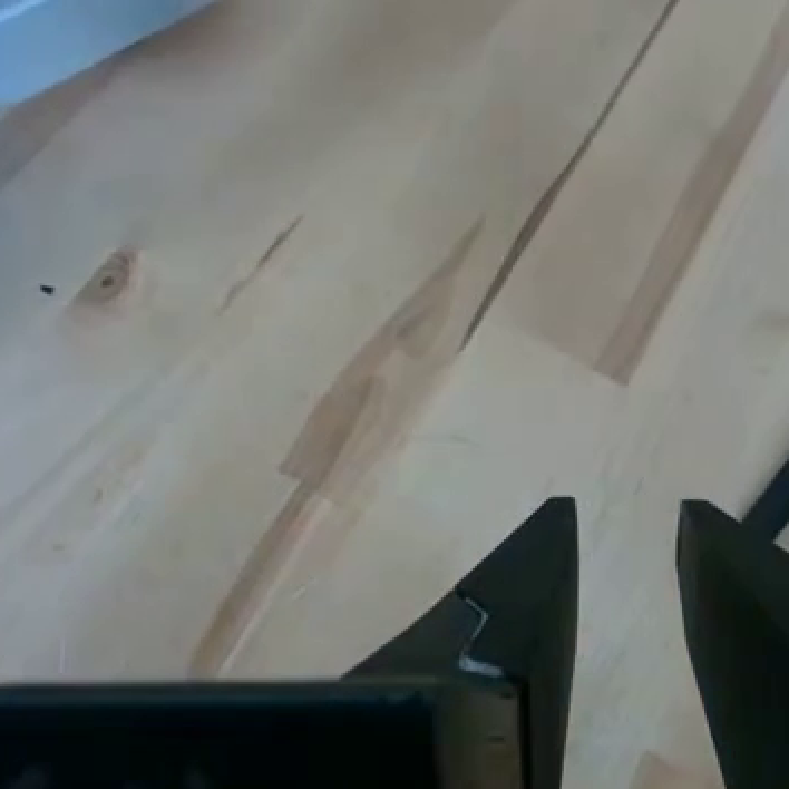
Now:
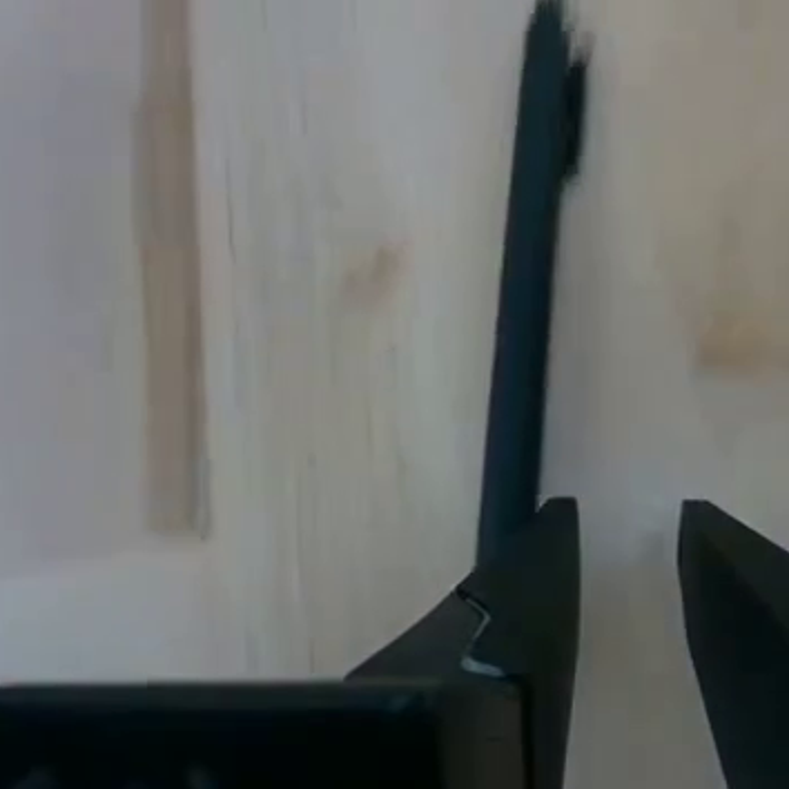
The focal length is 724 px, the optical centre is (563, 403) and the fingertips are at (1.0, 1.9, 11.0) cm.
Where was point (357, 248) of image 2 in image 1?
[781, 302]
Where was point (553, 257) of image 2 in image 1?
out of view
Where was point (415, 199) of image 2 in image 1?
out of view
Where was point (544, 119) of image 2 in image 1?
out of view
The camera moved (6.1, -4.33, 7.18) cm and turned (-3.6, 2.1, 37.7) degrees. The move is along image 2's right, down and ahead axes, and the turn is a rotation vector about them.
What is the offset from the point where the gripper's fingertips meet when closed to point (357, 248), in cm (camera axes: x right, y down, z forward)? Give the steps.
In image 1: (781, 302)
Lens distortion: small
Corrected for the turn = (781, 302) rotated by (3.6, -2.1, -37.7) degrees = (635, 154)
Disparity in x = 635 - 357 = 278 px
Pixels from centre = 635 - 563 = 72 px
Depth = (focal length * move right - pixels from centre * move ahead) / disparity = (724 * 6.1 - 72 * 7.18) / 278 = (4416.4 - 516.96) / 278 = 3899.44 / 278 = 14.0 cm
Right of the camera = (x - centre x) * depth / focal length = (357 - 563) * 14.0 / 724 = -4.0 cm
Down from the camera = (y - centre y) * depth / focal length = (248 - 403) * 14.0 / 724 = -3.0 cm
Offset = (right, down, depth) - fingertips = (-4.0, -3.0, 14.0) - (1.0, 1.9, 11.0) = (-5.0, -4.9, 3.0) cm
Between the fingers? no
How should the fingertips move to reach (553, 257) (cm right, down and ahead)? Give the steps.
In image 1: out of view, so can't triangulate
Depth by eye: about 14.0 cm
Right of the camera = (x - centre x) * depth / focal length = (553 - 563) * 14.0 / 724 = -0.2 cm
Down from the camera = (y - centre y) * depth / focal length = (257 - 403) * 14.0 / 724 = -2.8 cm
Offset = (right, down, depth) - fingertips = (-0.2, -2.8, 14.0) - (1.0, 1.9, 11.0) = (-1.2, -4.7, 3.0) cm
Between the fingers? no
